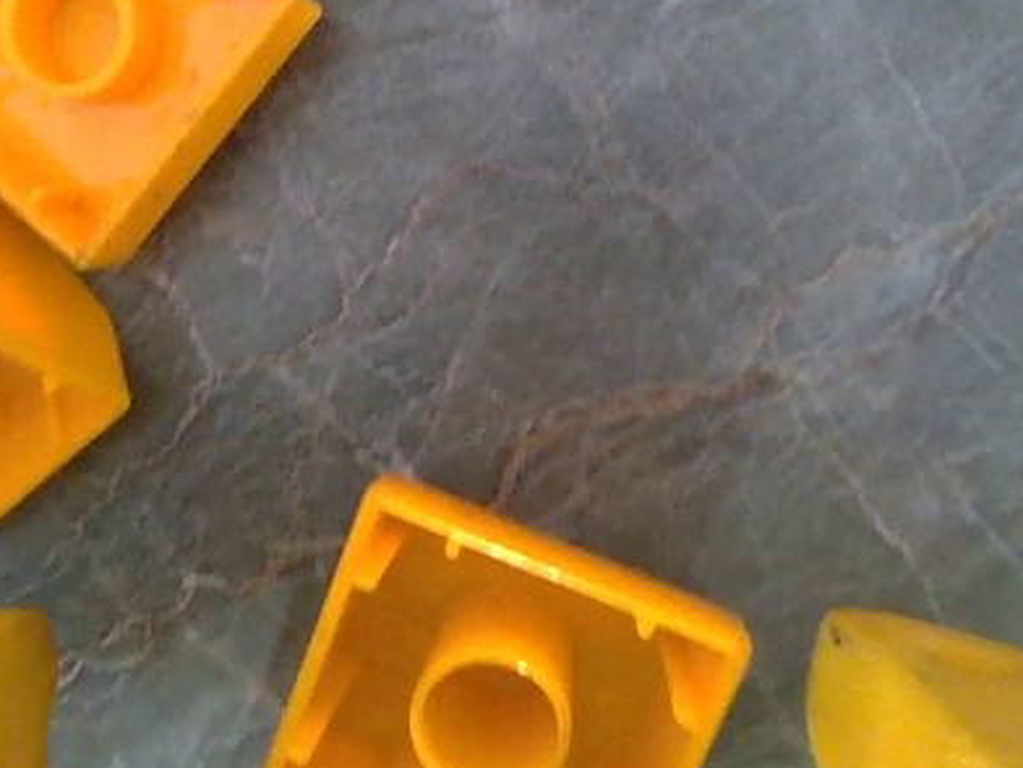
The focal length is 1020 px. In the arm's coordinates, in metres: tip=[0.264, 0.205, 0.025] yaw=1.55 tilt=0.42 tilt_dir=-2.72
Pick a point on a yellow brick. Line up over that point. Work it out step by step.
Yellow brick: at (489, 704)
Where the gripper would land: (437, 660)
Error right in the image ≈ 0.005 m
Error up in the image ≈ -0.001 m
Image right, in the arm's axes = (cos(yaw), sin(yaw)) = (cos(1.55), sin(1.55)) = (0.021, 1.000)
Image up, in the arm's axes = (-sin(yaw), cos(yaw)) = (-1.000, 0.021)
Move = error right · image right + error up · image up = 0.005 · (0.021, 1.000) + (-0.001) · (-1.000, 0.021) = (0.001, 0.005) m
Goal = tip + move = (0.264, 0.205) + (0.001, 0.005) = (0.265, 0.210) m
Length of the move = √(0.001² + 0.005²) = 0.005 m
Lined up to begin with (within 0.02 m)? 0.005 < 0.02, so yes
